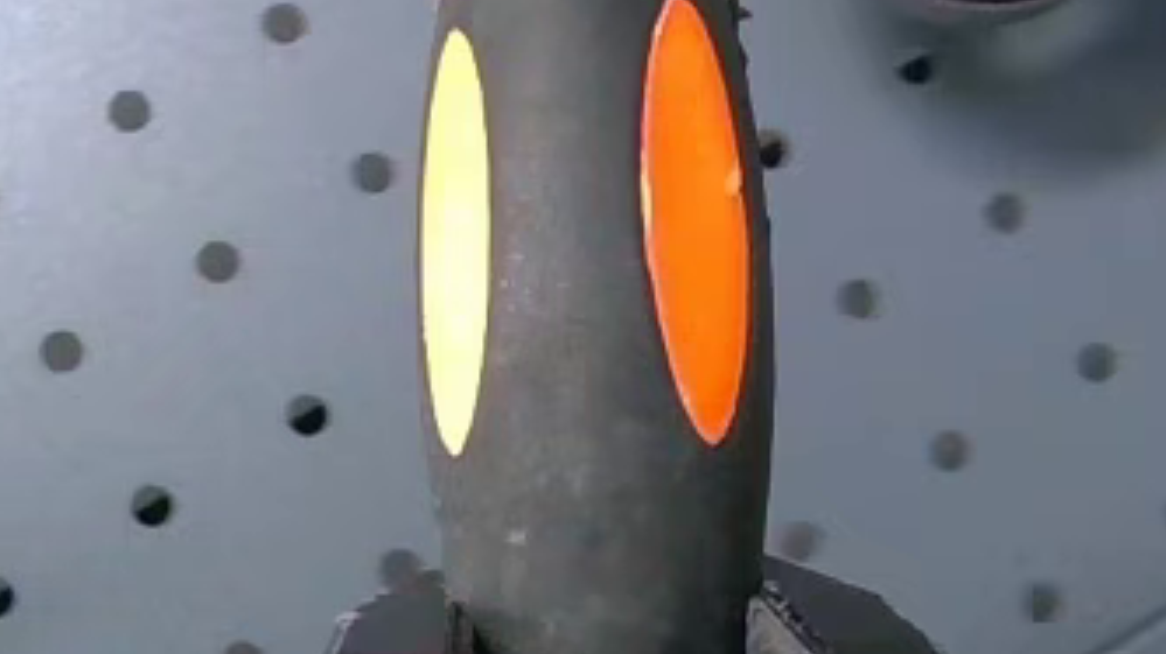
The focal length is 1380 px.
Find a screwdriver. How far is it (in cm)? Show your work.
Location: (593, 218)
Edge pixels: (451, 598), (756, 587)
Span in pixels = sqrt((756 - 451)^2 + (598 - 587)^2) = 305 px
True span ≈ 2.0 cm
Distance from the camera = focal length * true span / span in pixels = 1380 * 2.0 / 305 = 9.0 cm
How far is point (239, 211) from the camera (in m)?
0.23
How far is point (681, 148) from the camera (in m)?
0.09
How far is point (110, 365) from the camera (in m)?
0.22
